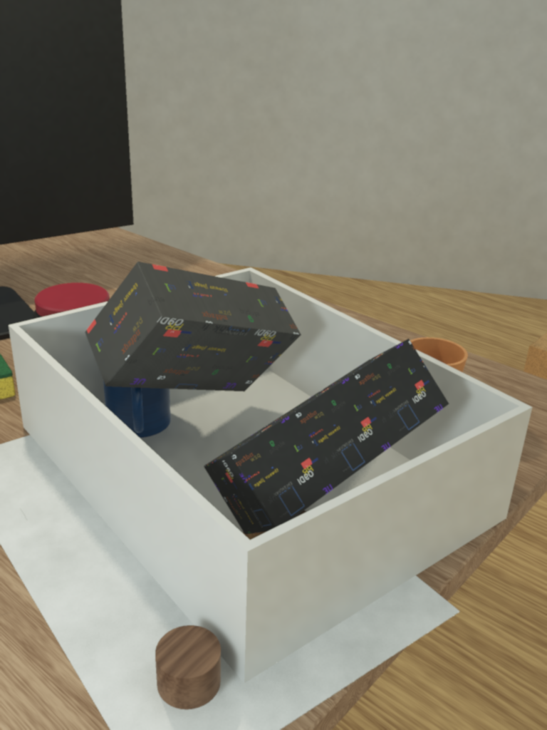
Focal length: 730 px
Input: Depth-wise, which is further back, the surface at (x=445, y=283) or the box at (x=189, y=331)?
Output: The surface at (x=445, y=283).
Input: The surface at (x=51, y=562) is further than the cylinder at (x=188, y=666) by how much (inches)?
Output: 4.8 inches.
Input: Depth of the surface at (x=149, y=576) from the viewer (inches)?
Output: 23.5 inches.
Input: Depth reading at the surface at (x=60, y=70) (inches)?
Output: 37.2 inches.
